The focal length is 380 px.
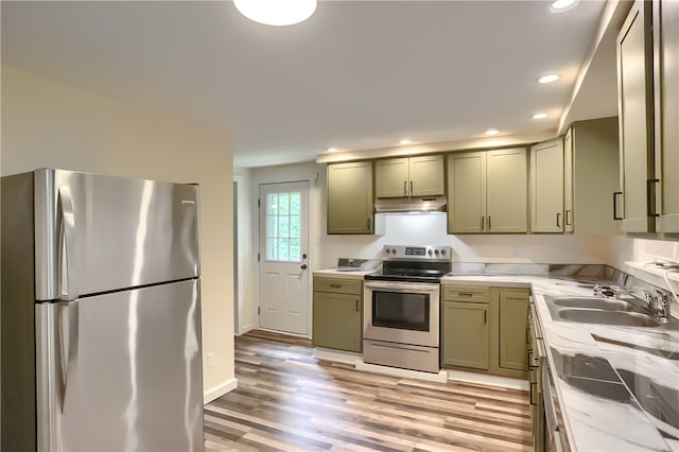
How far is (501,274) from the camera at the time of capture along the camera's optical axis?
388cm

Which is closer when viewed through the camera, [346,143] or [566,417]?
[566,417]

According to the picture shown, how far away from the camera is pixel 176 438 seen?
2.09 meters

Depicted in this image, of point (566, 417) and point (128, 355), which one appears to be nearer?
point (566, 417)

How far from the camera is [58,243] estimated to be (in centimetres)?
157

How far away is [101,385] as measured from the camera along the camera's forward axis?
67.1 inches

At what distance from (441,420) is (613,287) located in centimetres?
163

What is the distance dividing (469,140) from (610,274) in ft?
5.71

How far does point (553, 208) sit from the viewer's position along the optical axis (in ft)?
11.0

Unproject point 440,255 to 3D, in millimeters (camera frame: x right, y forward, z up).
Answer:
(1110, 4176, -320)

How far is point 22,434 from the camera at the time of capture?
161 cm

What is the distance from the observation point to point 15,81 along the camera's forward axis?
2.01 m

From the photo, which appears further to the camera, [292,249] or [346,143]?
[292,249]

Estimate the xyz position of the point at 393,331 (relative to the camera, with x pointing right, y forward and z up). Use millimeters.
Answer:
(528, 3758, -1041)

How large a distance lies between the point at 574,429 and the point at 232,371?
3.06m

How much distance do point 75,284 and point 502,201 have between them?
348cm

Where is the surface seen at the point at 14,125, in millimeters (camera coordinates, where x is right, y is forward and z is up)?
(-1696, 1987, 523)

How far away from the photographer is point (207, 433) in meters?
2.65

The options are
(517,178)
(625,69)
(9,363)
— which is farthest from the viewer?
(517,178)

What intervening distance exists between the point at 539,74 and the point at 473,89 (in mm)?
372

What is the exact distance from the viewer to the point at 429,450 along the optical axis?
2428 mm

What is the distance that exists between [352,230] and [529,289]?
1937mm

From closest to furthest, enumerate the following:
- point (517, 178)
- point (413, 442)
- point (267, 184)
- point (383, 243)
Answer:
1. point (413, 442)
2. point (517, 178)
3. point (383, 243)
4. point (267, 184)
